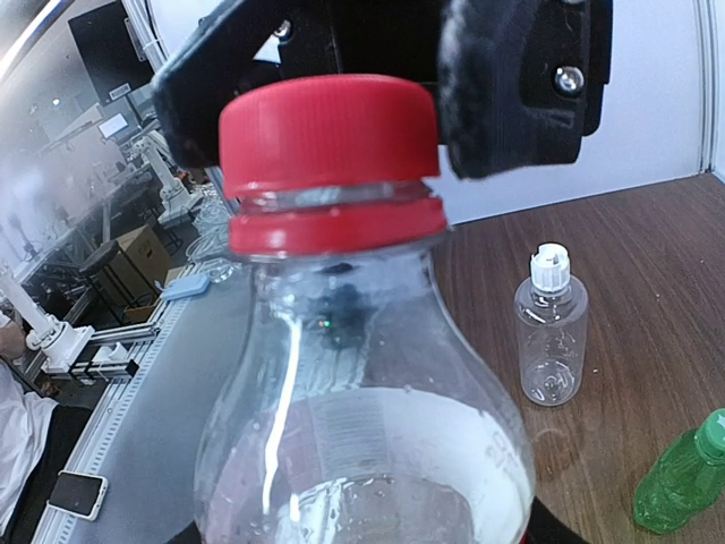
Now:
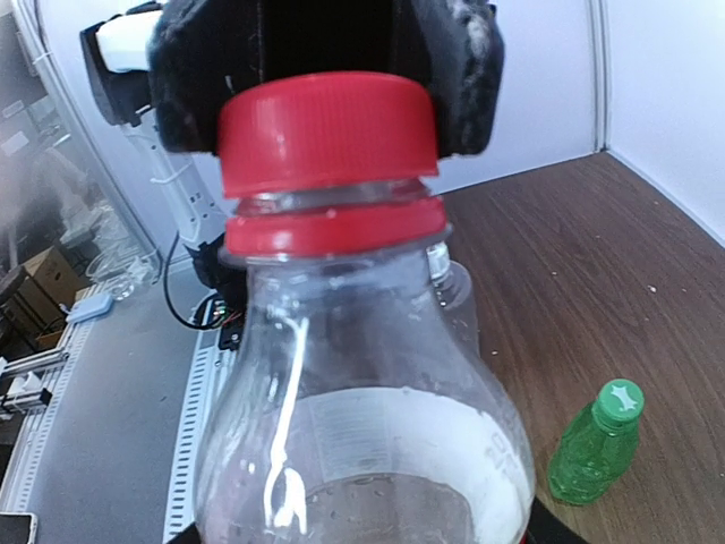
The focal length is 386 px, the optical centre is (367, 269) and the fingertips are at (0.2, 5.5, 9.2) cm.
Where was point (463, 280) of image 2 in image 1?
[580, 295]
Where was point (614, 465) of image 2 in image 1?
[705, 495]
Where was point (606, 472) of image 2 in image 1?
[696, 501]
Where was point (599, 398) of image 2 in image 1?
[705, 426]
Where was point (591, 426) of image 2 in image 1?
[690, 454]
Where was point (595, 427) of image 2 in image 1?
[694, 455]
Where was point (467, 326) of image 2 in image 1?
[574, 342]
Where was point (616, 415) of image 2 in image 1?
[720, 444]
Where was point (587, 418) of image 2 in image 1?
[686, 445]
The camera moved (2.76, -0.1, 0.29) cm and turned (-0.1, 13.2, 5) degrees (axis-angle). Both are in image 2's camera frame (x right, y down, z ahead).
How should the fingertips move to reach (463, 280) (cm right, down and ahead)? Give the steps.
In image 1: (580, 295)
Lens distortion: too large to triangulate
Estimated depth ≈ 32.2 cm
Right of the camera ≈ 8.2 cm
Down from the camera ≈ 0.9 cm
Offset = (right, down, depth) - fingertips = (8.2, 0.9, 32.2) - (0.2, 5.5, 9.2) = (8.0, -4.6, 23.0) cm
Between the fingers? no
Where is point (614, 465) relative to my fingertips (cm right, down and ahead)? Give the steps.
In image 1: (705, 495)
Lens distortion: too large to triangulate
Estimated depth ≈ 19.8 cm
Right of the camera ≈ 16.5 cm
Down from the camera ≈ 13.1 cm
Offset = (right, down, depth) - fingertips = (16.5, 13.1, 19.8) - (0.2, 5.5, 9.2) = (16.3, 7.6, 10.6) cm
Between the fingers? no
